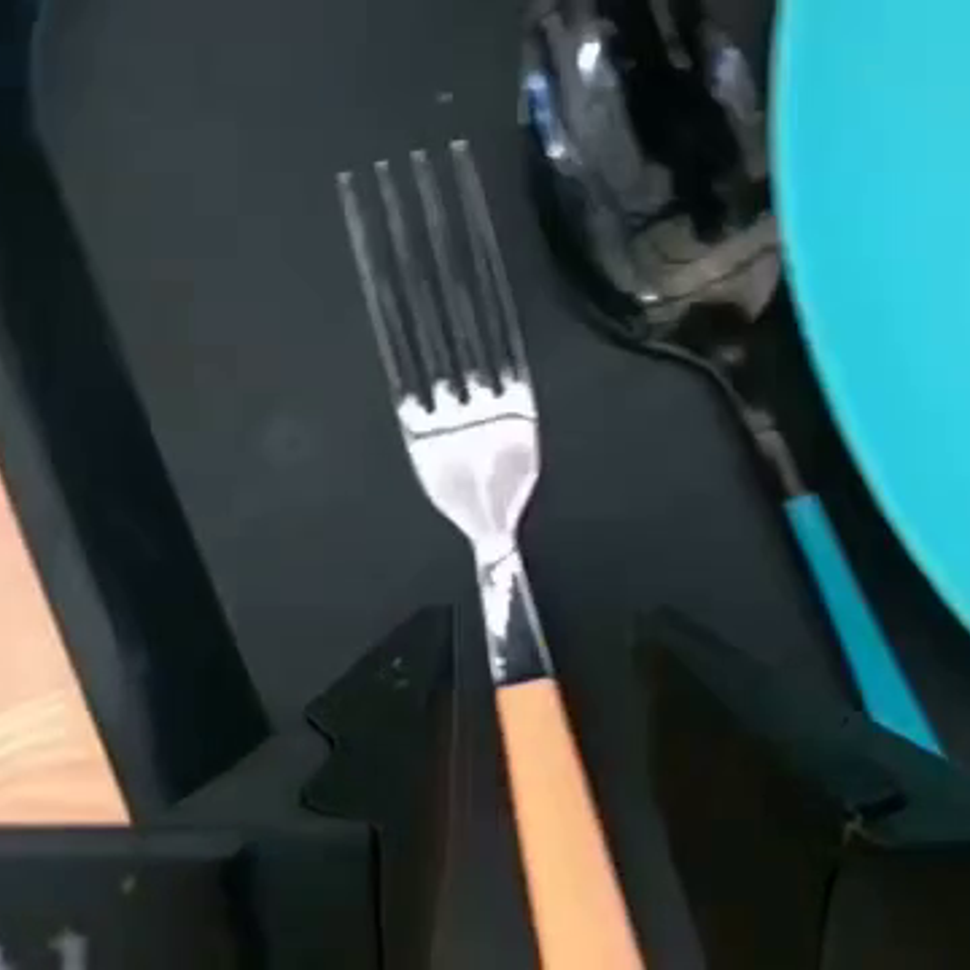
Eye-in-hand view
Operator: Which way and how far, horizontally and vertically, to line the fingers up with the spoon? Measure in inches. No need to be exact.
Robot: Right by 1 inch, up by 3 inches
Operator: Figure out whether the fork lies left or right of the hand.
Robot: Left
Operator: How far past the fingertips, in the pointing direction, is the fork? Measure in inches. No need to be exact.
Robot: 3 inches
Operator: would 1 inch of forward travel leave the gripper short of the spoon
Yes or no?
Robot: Yes
